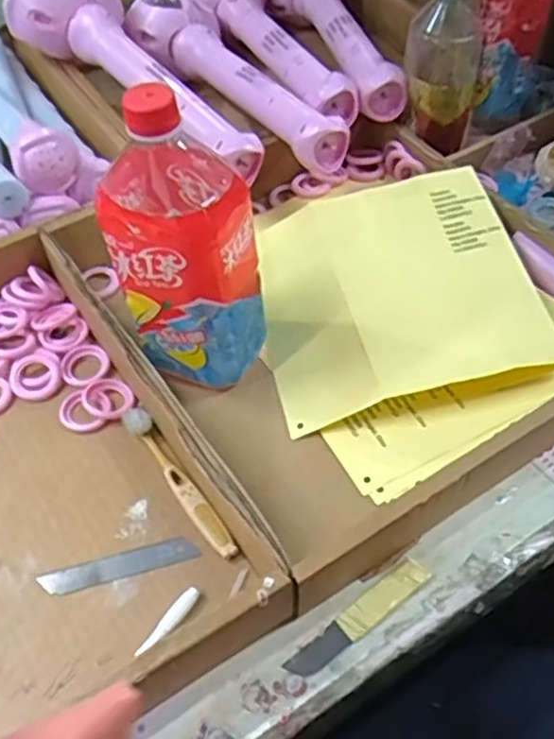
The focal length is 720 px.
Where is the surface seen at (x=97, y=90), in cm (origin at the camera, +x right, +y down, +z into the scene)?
(-17.8, -27.8, 73.9)

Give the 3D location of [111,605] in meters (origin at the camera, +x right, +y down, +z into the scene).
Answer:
(-0.103, 0.147, 0.447)

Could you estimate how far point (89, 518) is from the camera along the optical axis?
488 millimetres

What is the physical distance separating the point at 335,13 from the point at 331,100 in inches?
6.26

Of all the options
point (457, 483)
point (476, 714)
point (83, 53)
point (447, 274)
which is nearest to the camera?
point (457, 483)

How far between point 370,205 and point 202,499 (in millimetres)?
282

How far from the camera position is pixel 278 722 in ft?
1.33

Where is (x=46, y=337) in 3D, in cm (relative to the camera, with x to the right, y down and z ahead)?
(-18.3, -2.5, 58.1)

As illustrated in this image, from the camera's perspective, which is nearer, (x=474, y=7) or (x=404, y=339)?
(x=404, y=339)

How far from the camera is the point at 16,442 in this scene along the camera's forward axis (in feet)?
1.73

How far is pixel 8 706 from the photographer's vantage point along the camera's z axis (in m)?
0.41

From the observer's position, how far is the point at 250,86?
2.201 feet

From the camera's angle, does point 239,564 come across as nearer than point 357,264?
Yes

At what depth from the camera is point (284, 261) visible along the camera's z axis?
59.5 cm

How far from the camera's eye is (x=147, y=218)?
0.44 m

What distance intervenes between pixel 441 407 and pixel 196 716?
270mm

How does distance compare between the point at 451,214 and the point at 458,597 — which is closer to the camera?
the point at 458,597

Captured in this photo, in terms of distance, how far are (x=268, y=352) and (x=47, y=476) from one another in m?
0.19

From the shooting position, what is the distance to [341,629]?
1.432ft

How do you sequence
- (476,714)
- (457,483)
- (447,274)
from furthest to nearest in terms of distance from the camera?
(447,274) > (476,714) > (457,483)

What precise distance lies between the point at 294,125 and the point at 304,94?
64 millimetres

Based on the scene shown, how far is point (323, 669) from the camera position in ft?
1.39

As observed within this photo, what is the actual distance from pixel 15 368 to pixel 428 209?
360 millimetres
